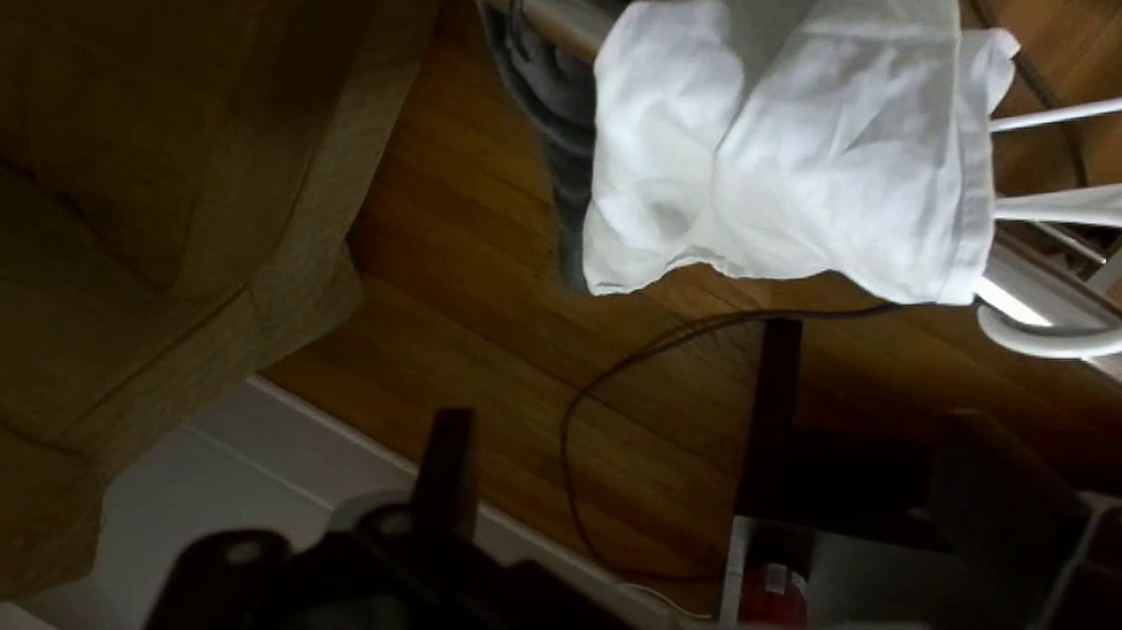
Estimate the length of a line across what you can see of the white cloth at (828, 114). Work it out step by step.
Physical span ≈ 17.8 cm
Opposite edges: (597, 108), (986, 119)
Span in pixels = √((986 - 597)² + (119 - 108)²) = 389 px
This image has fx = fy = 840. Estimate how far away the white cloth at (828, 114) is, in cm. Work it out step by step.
Depth = focal length · physical span / span in pixels = 840 · 17.8 / 389 = 38.4 cm
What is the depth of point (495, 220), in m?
1.311
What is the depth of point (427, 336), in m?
1.465
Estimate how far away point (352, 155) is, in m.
1.035
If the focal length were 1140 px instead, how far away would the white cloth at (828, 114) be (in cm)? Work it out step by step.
Depth = focal length · physical span / span in pixels = 1140 · 17.8 / 389 = 52.2 cm
